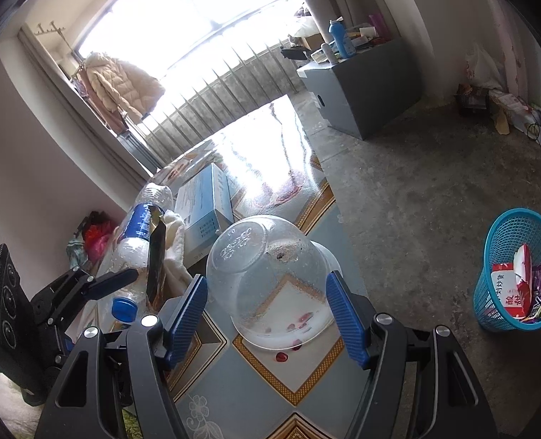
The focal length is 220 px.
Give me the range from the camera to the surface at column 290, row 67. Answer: 187.8 centimetres
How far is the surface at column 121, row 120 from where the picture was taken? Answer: 154.3 centimetres
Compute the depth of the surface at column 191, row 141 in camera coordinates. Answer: 240.1 centimetres
